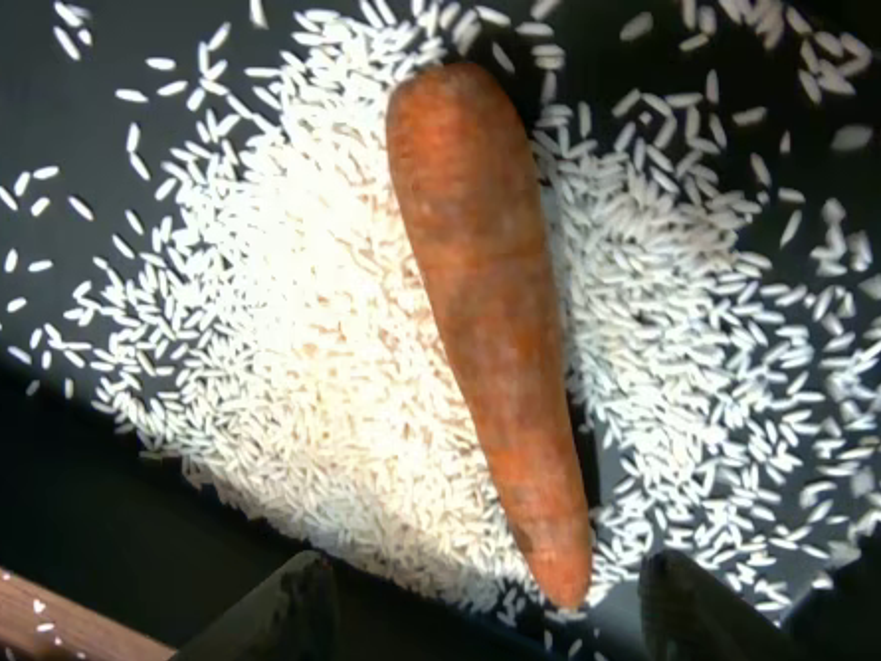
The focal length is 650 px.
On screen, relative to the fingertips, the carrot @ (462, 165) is higher.
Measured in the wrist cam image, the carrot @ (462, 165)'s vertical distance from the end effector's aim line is 5 cm up.
